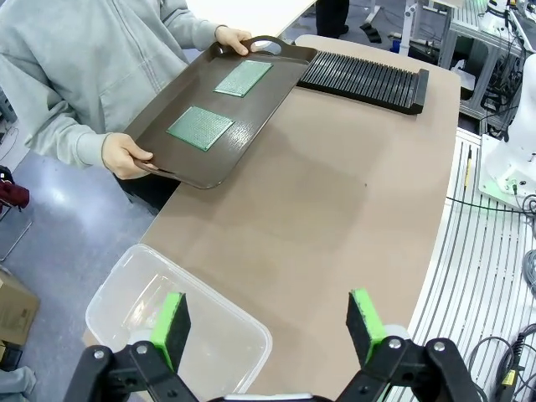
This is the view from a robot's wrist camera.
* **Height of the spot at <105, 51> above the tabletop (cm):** 32.5
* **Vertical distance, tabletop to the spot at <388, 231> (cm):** 0.0
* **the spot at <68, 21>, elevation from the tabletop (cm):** 42.7
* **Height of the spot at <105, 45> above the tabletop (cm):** 33.7
